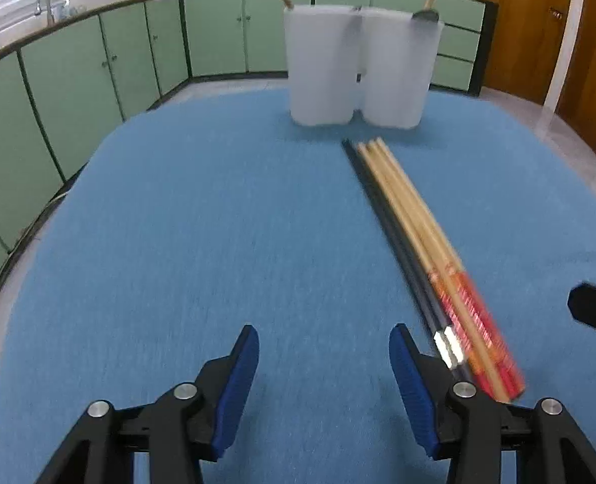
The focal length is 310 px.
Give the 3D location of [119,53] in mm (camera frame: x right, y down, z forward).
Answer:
(-962, -988, 1200)

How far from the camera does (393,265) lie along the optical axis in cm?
17.6

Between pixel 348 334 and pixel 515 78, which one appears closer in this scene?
pixel 348 334

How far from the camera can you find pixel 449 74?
168.2 cm

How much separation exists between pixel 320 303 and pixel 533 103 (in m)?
3.098

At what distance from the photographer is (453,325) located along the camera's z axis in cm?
14.1

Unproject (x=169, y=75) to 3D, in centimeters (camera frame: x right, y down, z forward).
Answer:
(-89.2, -111.9, 174.7)

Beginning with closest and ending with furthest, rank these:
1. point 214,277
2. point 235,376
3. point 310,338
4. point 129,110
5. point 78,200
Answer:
point 235,376, point 310,338, point 214,277, point 78,200, point 129,110

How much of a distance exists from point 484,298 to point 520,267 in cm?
4.6

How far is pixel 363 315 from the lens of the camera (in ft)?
0.505

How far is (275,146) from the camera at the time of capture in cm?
27.2

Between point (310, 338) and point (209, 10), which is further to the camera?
point (209, 10)

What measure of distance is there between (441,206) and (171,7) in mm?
2254

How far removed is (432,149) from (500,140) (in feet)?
0.389

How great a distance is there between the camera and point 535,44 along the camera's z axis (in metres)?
1.627

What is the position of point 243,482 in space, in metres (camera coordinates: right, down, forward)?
(-0.025, 0.100, 0.099)

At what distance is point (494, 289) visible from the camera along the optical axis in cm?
15.9

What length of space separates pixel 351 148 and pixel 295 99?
8.0 centimetres

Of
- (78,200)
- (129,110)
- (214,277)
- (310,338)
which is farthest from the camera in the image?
(129,110)

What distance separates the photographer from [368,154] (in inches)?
10.00

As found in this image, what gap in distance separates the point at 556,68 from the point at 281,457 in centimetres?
322.0

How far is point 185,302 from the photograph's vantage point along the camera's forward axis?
0.534ft

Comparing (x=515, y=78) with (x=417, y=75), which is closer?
(x=417, y=75)
